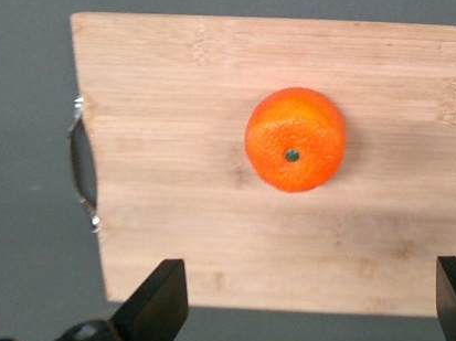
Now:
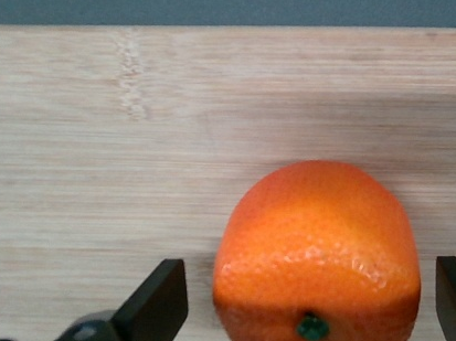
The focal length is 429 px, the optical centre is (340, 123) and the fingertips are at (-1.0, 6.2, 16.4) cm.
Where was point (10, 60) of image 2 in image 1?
[135, 31]
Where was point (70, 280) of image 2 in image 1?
[155, 158]
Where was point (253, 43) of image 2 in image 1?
[265, 26]
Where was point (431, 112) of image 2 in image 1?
[356, 64]
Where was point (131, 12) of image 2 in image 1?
[199, 8]
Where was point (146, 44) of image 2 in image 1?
[209, 25]
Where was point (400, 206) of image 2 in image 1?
[340, 115]
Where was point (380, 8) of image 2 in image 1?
[332, 9]
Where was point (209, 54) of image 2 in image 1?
[242, 31]
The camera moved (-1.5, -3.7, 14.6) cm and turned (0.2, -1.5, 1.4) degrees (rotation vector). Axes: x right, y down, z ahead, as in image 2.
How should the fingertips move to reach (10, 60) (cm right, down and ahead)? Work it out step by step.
In image 1: (135, 31)
Lens distortion: small
Corrected for the turn = (135, 31) rotated by (-0.2, 1.5, -1.4) degrees = (147, 39)
Shift in x = 147 - 10 = 137 px
Pixels from centre = 147 - 340 = -193 px
Depth = (focal length * move right - pixels from centre * move ahead) / shift = (429 * (-1.5) - (-193) * 14.6) / 137 = (-643.5 - (-2817.8)) / 137 = 2174.3 / 137 = 15.9 cm
Right of the camera ≈ -12.4 cm
Down from the camera ≈ -2.4 cm
From the fingertips = (right, down, depth) - fingertips = (-12.4, -2.4, 15.9) - (-1.0, 6.2, 16.4) = (-11.4, -8.6, -0.5) cm
Between the fingers? no
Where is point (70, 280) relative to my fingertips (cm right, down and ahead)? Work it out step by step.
In image 1: (155, 158)
Lens distortion: small
Corrected for the turn = (155, 158) rotated by (-0.2, 1.5, -1.4) degrees = (169, 163)
Shift in y = 163 - 280 = -117 px
Pixels from centre = 163 - 123 = 40 px
Depth = (focal length * move down - pixels from centre * move ahead) / shift = (429 * (-3.7) - 40 * 14.6) / (-117) = (-1587.3 - 584) / (-117) = -2171.3 / (-117) = 18.6 cm
Right of the camera ≈ -11.9 cm
Down from the camera ≈ 6.9 cm
From the fingertips = (right, down, depth) - fingertips = (-11.9, 6.9, 18.6) - (-1.0, 6.2, 16.4) = (-10.9, 0.7, 2.2) cm
Between the fingers? no
